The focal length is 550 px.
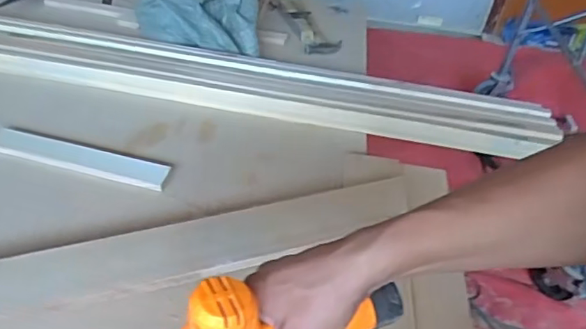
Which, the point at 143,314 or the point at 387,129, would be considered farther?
the point at 387,129

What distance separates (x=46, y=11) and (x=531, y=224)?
4.201 feet

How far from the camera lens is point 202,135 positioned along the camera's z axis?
3.484 feet

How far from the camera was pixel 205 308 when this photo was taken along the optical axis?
398 millimetres

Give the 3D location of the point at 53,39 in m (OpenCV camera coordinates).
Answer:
(-0.550, -0.288, 1.201)

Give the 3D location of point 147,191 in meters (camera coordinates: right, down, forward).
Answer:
(-0.252, 0.047, 0.931)

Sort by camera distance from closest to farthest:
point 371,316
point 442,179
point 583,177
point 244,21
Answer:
point 583,177, point 371,316, point 442,179, point 244,21

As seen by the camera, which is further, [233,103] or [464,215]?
[233,103]

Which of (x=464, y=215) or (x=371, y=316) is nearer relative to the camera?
(x=464, y=215)

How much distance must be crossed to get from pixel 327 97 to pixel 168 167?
1.231ft

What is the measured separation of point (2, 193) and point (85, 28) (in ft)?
1.802

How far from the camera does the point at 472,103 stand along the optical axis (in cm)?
116.7

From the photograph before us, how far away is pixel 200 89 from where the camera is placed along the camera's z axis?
1132mm

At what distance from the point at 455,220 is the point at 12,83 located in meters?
1.036

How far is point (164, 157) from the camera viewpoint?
0.994m

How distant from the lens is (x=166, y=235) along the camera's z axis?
2.671ft

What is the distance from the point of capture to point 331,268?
438mm

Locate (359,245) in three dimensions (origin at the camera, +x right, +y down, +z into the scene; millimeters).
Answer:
(51, 63, 442)

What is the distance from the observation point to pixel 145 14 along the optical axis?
1282 mm

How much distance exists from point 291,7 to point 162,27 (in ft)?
1.378

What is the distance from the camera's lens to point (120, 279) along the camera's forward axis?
74.7 centimetres

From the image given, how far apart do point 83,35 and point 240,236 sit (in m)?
0.710

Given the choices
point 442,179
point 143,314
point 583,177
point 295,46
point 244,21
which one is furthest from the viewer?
point 295,46
